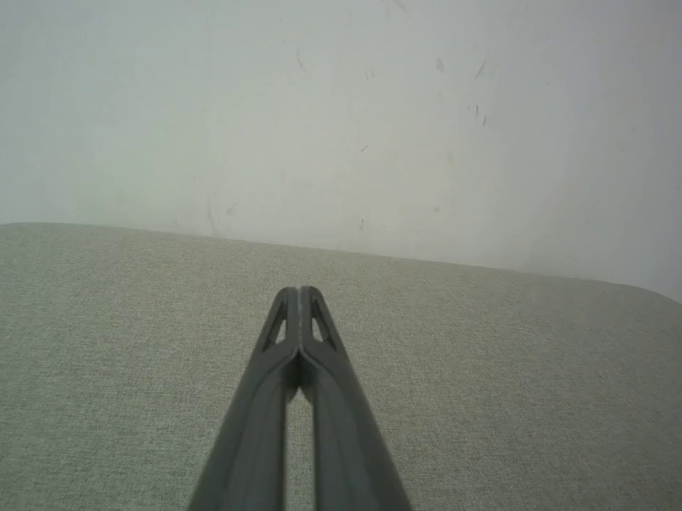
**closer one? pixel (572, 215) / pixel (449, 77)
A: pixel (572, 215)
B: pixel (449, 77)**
B

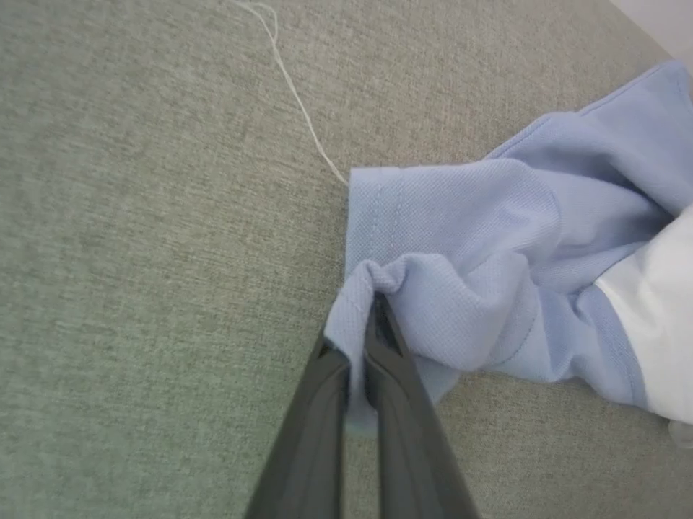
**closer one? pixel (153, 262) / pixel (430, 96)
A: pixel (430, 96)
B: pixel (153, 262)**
B

